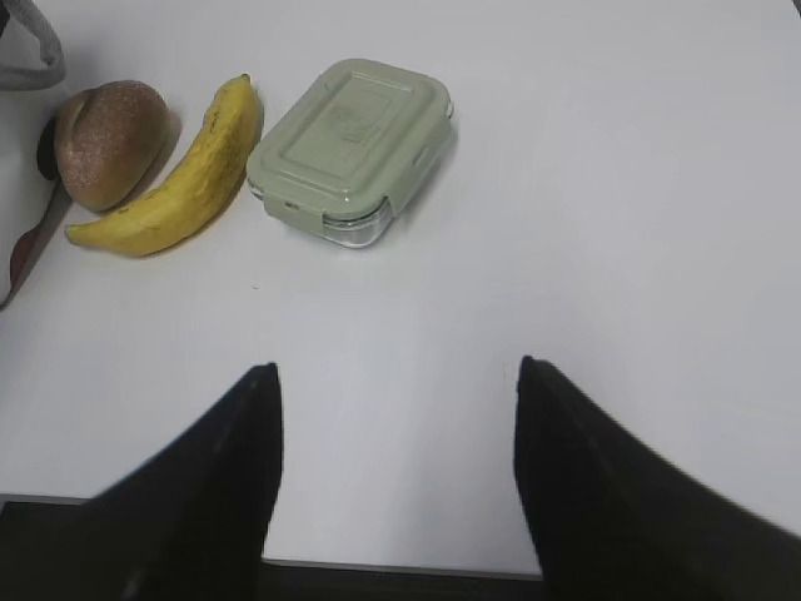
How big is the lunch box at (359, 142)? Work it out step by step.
True size ~ 14.1 cm
Opposite edges: (292, 226), (415, 73)
Size in pixels = sqrt((415 - 292)**2 + (226 - 73)**2) = 196 px
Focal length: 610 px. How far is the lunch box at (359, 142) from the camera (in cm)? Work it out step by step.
Distance = focal length * true size / size in pixels = 610 * 14.1 / 196 = 43.9 cm
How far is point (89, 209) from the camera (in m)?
0.45
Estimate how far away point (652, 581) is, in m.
0.06
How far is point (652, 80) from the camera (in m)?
0.50
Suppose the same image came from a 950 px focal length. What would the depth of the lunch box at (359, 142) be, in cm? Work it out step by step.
Distance = focal length * true size / size in pixels = 950 * 14.1 / 196 = 68.3 cm
